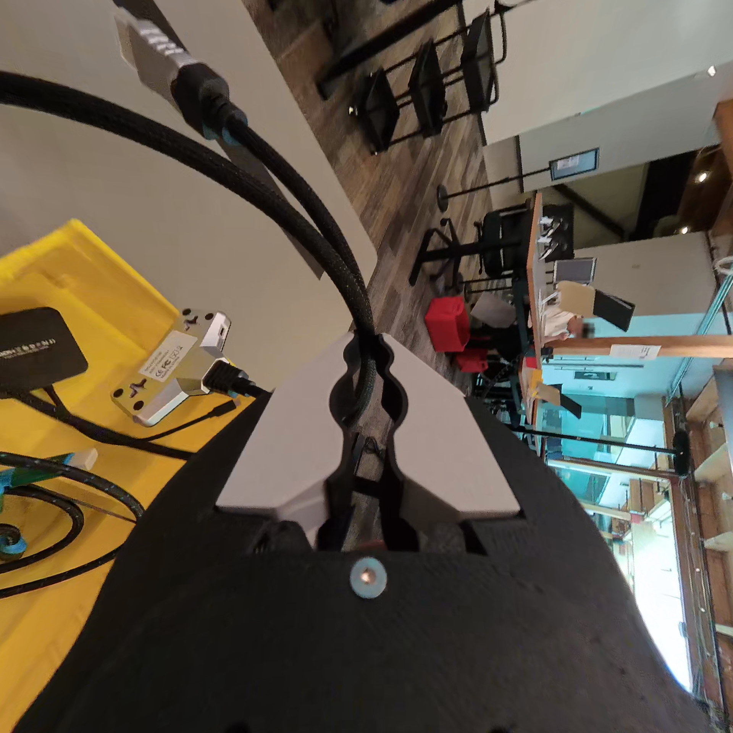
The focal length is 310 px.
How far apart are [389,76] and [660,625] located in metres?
7.575

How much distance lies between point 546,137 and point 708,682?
748.7 cm

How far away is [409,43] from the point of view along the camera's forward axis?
7.488 ft

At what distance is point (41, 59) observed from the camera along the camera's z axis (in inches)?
10.13

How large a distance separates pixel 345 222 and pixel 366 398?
0.543m

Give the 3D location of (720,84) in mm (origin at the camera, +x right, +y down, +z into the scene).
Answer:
(5012, -3986, 4348)

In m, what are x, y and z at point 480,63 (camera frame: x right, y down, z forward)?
(0.512, -1.359, 1.381)

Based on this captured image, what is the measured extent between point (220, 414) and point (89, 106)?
0.946 feet

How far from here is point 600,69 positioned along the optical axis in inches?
120.96

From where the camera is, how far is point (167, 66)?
3.85 inches

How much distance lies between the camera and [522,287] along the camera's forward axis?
2.062 meters

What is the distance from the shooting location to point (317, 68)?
1492 mm

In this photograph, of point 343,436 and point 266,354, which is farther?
point 266,354

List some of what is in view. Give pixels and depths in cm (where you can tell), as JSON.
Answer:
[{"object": "silver switch", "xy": [170, 368]}, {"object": "black box", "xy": [36, 349], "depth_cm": 24.6}, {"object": "yellow bin", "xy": [91, 277], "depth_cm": 24.3}, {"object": "looped black braided HDMI cable", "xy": [290, 216]}]

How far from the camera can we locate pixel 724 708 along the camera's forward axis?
3654mm

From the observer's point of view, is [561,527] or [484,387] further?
[484,387]

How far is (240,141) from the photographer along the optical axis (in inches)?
4.24

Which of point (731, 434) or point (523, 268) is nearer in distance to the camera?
point (523, 268)
